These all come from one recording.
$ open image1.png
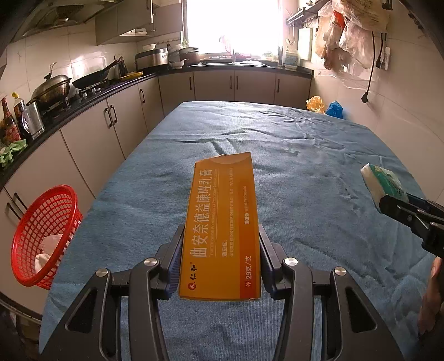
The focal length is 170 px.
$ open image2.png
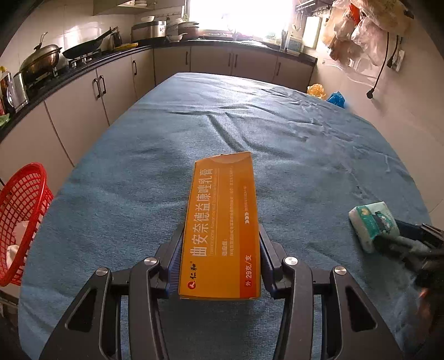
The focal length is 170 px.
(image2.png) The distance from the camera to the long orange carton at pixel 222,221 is 10 centimeters.
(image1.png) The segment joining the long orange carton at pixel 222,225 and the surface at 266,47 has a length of 210 centimeters.
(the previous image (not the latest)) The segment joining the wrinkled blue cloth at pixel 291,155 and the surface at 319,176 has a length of 6 centimeters.
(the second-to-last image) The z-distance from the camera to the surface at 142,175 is 24 centimeters.
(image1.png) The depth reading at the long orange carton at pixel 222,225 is 9 centimeters.
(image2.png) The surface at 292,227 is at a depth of 14 centimeters.
